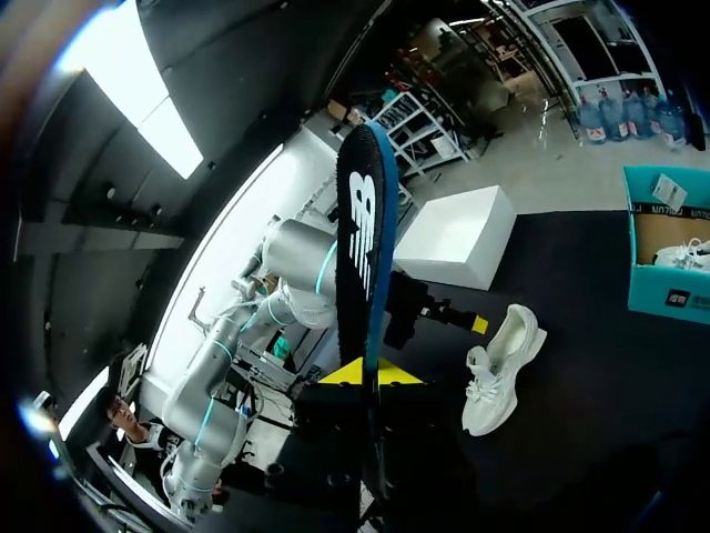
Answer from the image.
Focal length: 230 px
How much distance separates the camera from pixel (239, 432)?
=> 12.7 inches
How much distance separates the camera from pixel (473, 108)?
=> 137.6 inches
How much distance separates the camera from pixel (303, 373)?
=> 49.2 inches
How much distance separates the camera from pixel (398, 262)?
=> 34.5 inches
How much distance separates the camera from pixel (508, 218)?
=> 25.4 inches
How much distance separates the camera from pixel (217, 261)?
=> 157.3 inches
